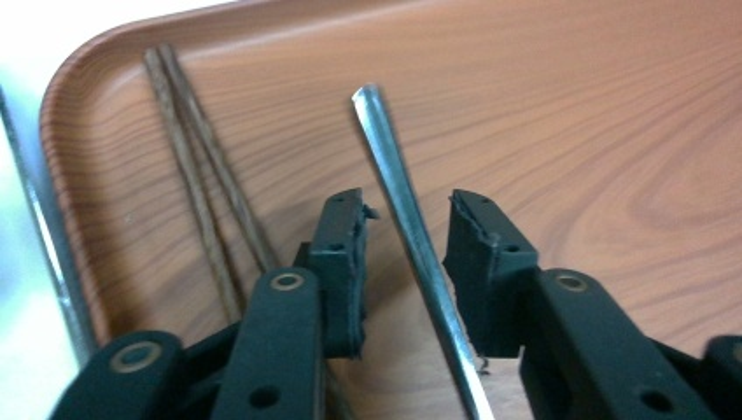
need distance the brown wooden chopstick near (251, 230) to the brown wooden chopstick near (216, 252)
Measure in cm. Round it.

1 cm

